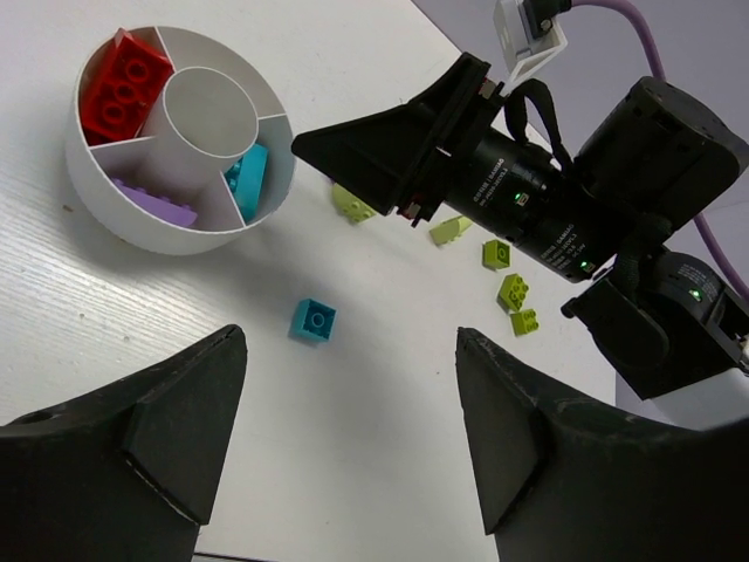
The small teal lego at 313,321, as compared with the red lego at 134,73, is found further to the right in the image.
Along the image's vertical axis, the red lego at 134,73 is displaced from the purple lego at 180,216 in this direction: up.
Measured against the purple lego at 180,216, the small teal lego at 313,321 falls to the right in the image.
the small teal lego at 313,321 is the destination; in depth from the camera, the red lego at 134,73 goes farther
Vertical direction in the photo, the small teal lego at 313,321 to the purple lego at 180,216: up.
